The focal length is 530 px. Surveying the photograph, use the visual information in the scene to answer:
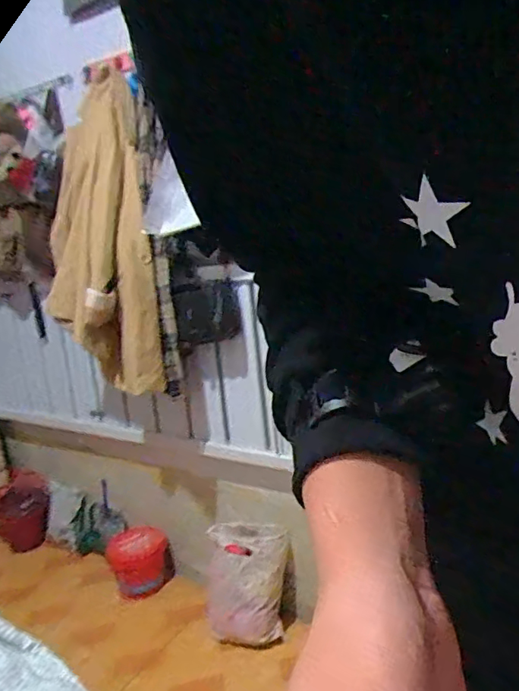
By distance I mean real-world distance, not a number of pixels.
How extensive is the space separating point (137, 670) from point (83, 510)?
820 millimetres

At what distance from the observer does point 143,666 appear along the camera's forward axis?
60.05 inches

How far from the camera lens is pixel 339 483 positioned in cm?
28.1

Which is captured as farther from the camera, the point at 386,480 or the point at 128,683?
the point at 128,683

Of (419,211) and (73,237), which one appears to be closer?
(419,211)

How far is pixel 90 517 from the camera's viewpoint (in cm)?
219.9

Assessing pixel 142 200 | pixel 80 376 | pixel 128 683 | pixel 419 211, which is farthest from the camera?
pixel 80 376

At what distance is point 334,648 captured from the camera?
0.220m

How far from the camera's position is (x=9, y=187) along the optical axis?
4.764 feet

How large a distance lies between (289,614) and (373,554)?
153.1cm

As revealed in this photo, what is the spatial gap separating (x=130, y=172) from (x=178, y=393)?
58.0cm

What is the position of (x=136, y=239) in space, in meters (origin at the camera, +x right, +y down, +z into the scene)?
(-0.303, -0.261, 1.308)

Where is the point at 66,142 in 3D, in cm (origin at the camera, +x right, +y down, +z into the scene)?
(-50.7, -53.3, 139.6)

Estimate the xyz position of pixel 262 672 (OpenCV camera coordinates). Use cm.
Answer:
(1.0, 93.0, 150.9)

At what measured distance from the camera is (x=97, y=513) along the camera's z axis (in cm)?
219.1

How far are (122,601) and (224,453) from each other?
2.283 feet

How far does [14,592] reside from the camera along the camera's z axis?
76.13 inches

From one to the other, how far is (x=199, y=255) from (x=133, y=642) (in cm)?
120.6

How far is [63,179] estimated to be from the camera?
1.331 meters

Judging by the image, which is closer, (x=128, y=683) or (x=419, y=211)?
(x=419, y=211)

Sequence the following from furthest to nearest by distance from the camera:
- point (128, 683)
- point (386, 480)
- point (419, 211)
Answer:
1. point (128, 683)
2. point (386, 480)
3. point (419, 211)

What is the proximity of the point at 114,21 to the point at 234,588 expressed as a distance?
1.617 meters

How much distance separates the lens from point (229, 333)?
53.56 inches
